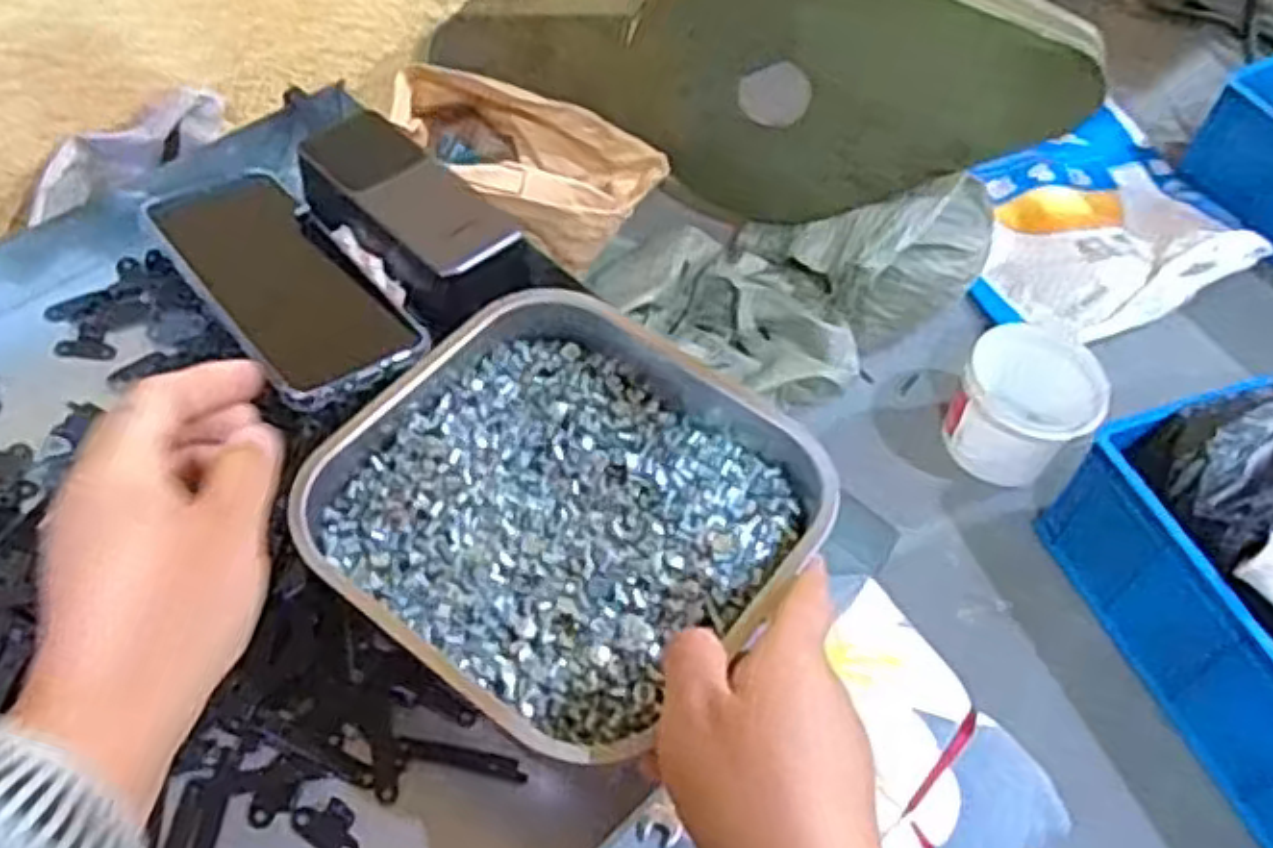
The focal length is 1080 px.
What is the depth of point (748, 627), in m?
0.42
